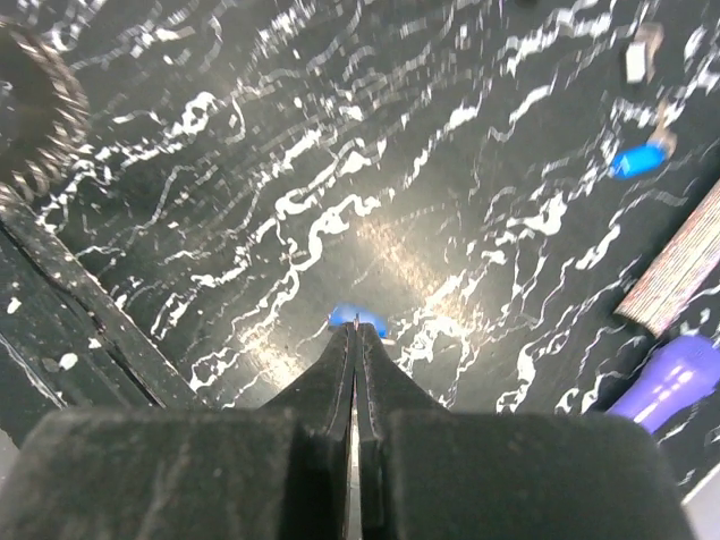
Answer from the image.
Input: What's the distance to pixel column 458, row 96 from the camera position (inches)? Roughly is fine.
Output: 17 in.
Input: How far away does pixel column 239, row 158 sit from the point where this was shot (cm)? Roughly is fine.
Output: 42 cm.
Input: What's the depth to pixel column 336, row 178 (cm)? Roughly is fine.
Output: 42 cm.
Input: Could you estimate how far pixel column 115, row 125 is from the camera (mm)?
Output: 430 mm.
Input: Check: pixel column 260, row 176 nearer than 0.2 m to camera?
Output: Nope.
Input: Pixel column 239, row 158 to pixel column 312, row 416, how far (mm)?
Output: 387 mm.
